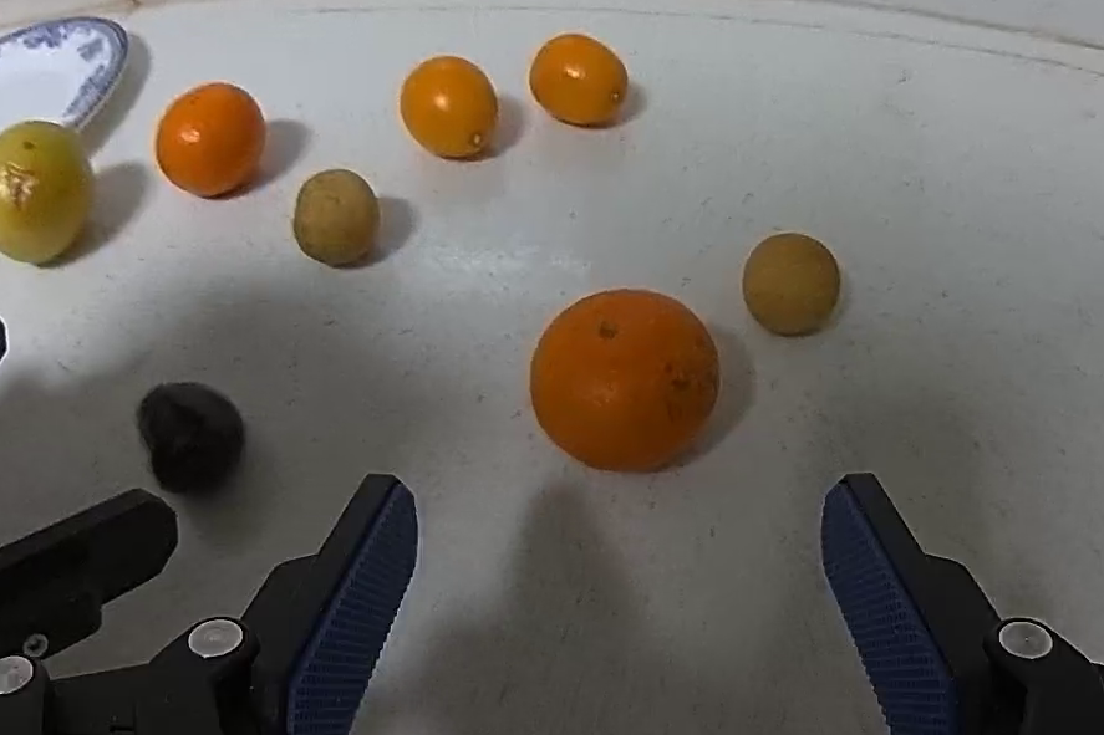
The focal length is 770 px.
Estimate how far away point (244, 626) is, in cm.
7.4
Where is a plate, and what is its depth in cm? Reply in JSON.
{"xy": [92, 52], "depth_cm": 30.9}
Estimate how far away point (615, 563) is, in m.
0.15
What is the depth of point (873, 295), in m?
0.21
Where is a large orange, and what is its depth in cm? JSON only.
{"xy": [624, 378], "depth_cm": 15.1}
